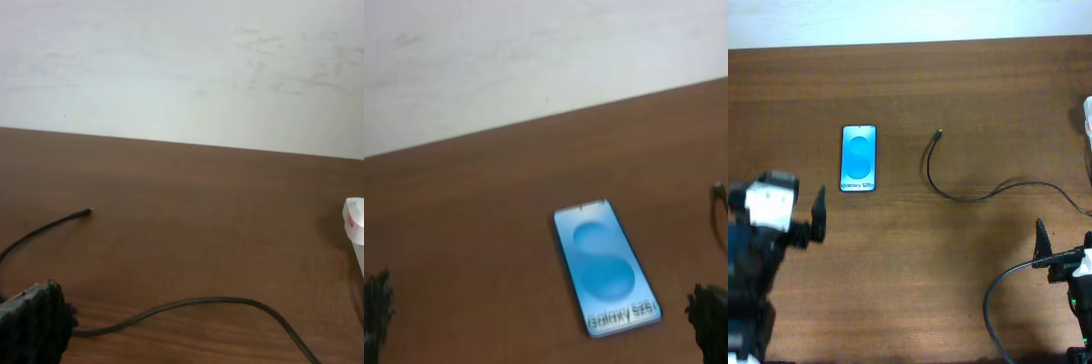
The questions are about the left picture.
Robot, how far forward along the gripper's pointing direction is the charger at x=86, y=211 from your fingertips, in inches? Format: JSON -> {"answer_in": 11.5}
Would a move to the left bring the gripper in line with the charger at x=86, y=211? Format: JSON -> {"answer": true}
